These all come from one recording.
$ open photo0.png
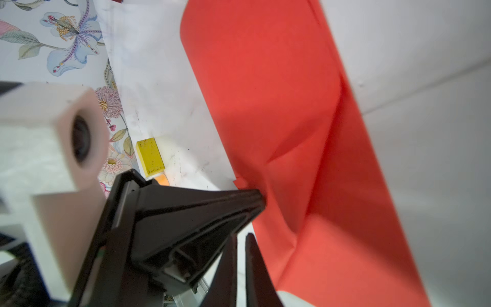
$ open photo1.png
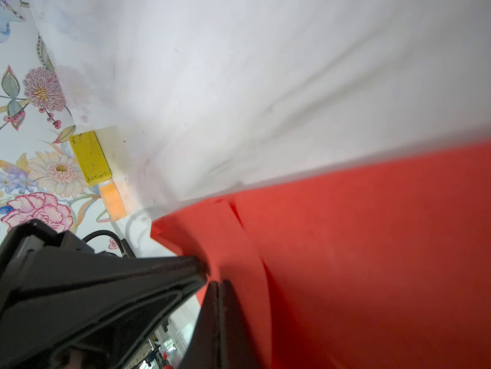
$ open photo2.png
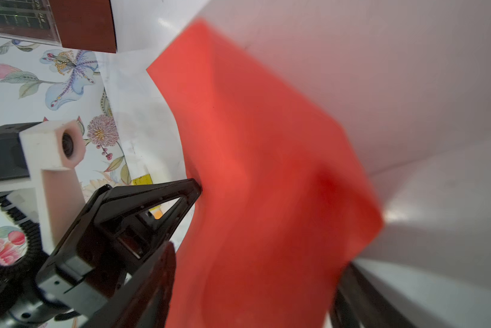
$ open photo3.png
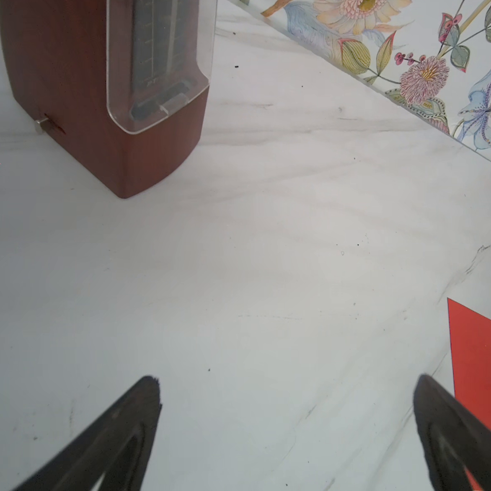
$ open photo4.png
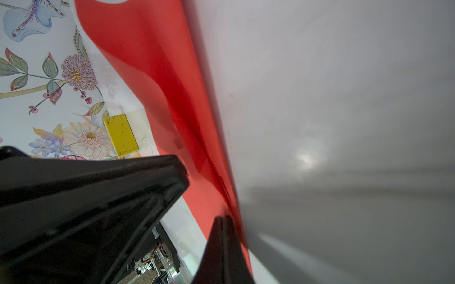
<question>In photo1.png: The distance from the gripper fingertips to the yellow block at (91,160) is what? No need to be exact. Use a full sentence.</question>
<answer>The Euclidean distance from the gripper fingertips to the yellow block at (91,160) is 241 mm.</answer>
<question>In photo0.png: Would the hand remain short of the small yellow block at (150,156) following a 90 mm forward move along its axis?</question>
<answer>Yes.</answer>
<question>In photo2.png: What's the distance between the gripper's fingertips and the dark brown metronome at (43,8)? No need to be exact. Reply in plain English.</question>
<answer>Distance from the fingertips to the dark brown metronome at (43,8): 362 mm.</answer>
